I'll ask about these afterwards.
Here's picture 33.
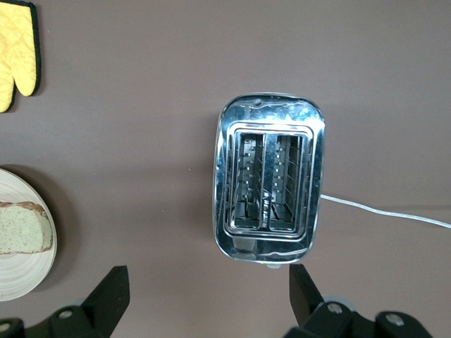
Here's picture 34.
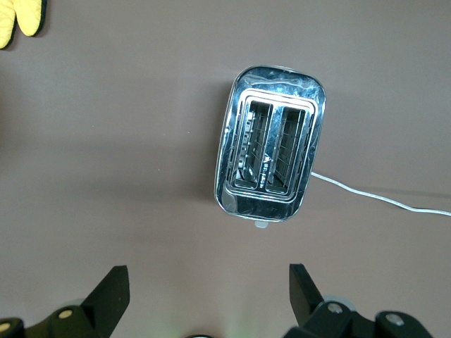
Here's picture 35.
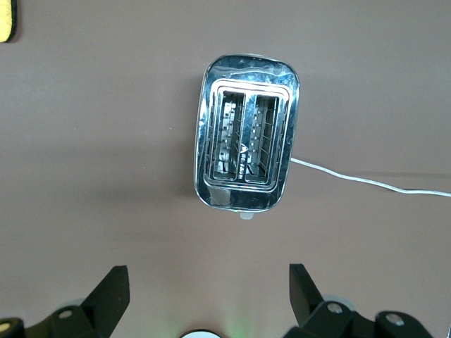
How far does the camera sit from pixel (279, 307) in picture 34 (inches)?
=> The camera is 27.6 inches from pixel (279, 307) in picture 34.
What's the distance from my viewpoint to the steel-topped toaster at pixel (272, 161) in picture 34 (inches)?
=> The camera is 17.6 inches from the steel-topped toaster at pixel (272, 161) in picture 34.
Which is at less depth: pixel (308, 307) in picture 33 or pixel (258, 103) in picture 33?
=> Pixel (308, 307) in picture 33 is closer to the camera.
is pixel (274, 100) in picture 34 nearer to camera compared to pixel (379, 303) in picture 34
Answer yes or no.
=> yes
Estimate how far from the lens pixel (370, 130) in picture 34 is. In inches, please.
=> Looks like 24.1 inches.
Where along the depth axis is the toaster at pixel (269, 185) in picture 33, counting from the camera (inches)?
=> The camera is 15.5 inches from the toaster at pixel (269, 185) in picture 33.
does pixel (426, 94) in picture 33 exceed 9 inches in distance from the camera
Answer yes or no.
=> yes
